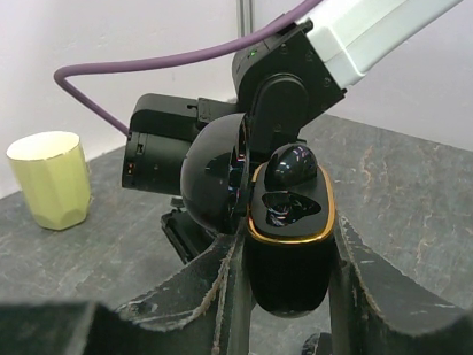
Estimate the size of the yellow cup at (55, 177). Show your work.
Real size ≈ 12.6 cm
Opposite edges: (37, 133), (74, 224)
Apparent size = √((74 - 37)² + (224 - 133)²) = 98 px
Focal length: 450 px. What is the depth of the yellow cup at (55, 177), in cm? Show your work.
Distance from the camera = focal length · real size / apparent size = 450 · 12.6 / 98 = 57.9 cm
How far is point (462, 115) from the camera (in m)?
0.836
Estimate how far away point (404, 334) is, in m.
0.049
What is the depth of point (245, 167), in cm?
12.1
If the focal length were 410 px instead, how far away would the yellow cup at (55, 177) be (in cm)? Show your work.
Distance from the camera = focal length · real size / apparent size = 410 · 12.6 / 98 = 52.7 cm
